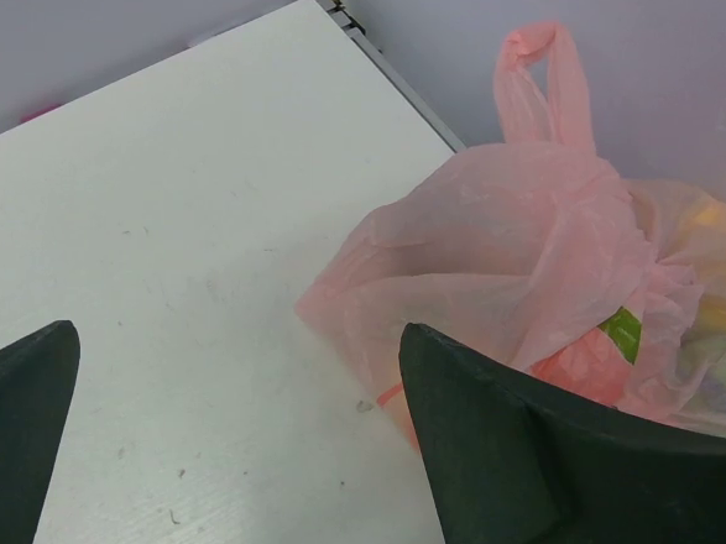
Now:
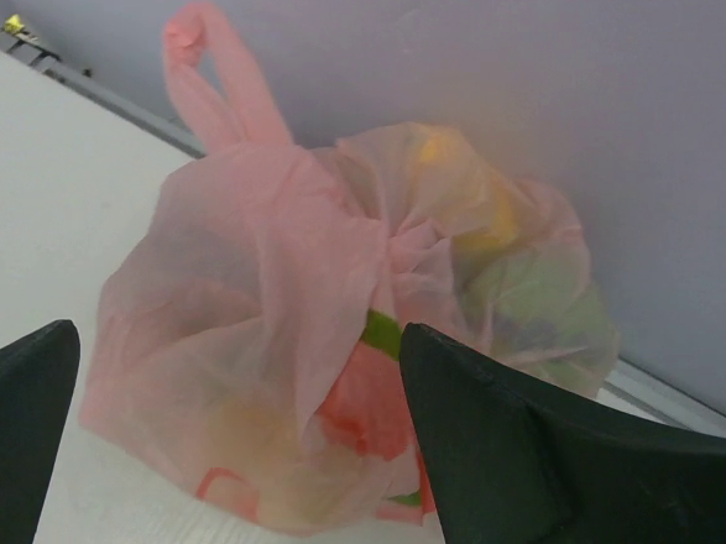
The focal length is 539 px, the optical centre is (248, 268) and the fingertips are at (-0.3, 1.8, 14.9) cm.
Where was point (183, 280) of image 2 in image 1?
[458, 227]
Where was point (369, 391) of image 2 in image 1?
[585, 368]
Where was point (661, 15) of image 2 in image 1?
out of view
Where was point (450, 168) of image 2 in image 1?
[725, 236]
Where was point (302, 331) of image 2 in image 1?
[556, 297]
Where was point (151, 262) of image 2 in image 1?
[429, 208]
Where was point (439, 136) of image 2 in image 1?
[721, 209]
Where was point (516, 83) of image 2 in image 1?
out of view
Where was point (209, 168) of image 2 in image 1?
[514, 152]
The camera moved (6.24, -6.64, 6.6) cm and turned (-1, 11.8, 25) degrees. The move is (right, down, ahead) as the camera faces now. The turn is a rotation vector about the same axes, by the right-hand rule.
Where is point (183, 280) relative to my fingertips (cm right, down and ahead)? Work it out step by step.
In image 1: (458, 227)
Lens distortion: small
Corrected for the turn = (458, 227) rotated by (1, -11.8, -25) degrees = (305, 162)
Disparity in x = 305 - 183 = 122 px
Pixels from centre = 305 - 248 = 57 px
Depth = (focal length * move right - pixels from centre * move ahead) / disparity = (539 * 6.24 - 57 * 6.6) / 122 = (3363.36 - 376.2) / 122 = 2987.16 / 122 = 24.5 cm
Right of the camera = (x - centre x) * depth / focal length = (183 - 248) * 24.5 / 539 = -3.0 cm
Down from the camera = (y - centre y) * depth / focal length = (280 - 268) * 24.5 / 539 = 0.5 cm
From the fingertips = (right, down, depth) - fingertips = (-3.0, 0.5, 24.5) - (-0.3, 1.8, 14.9) = (-2.7, -1.3, 9.6) cm
If I closed now, would that point be between the fingertips? no
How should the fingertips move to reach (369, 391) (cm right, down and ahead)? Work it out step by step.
In image 1: (585, 368)
Lens distortion: small
Corrected for the turn = (585, 368) rotated by (1, -11.8, -25) degrees = (456, 235)
Disparity in y = 235 - 391 = -156 px
Pixels from centre = 235 - 268 = -33 px
Depth = (focal length * move down - pixels from centre * move ahead) / disparity = (539 * (-6.64) - (-33) * 6.6) / (-156) = (-3578.96 - (-217.8)) / (-156) = -3361.16 / (-156) = 21.5 cm
Right of the camera = (x - centre x) * depth / focal length = (369 - 248) * 21.5 / 539 = 4.8 cm
Down from the camera = (y - centre y) * depth / focal length = (391 - 268) * 21.5 / 539 = 4.9 cm
From the fingertips = (right, down, depth) - fingertips = (4.8, 4.9, 21.5) - (-0.3, 1.8, 14.9) = (5.1, 3.1, 6.6) cm
If I closed now, would that point be between the fingertips? no
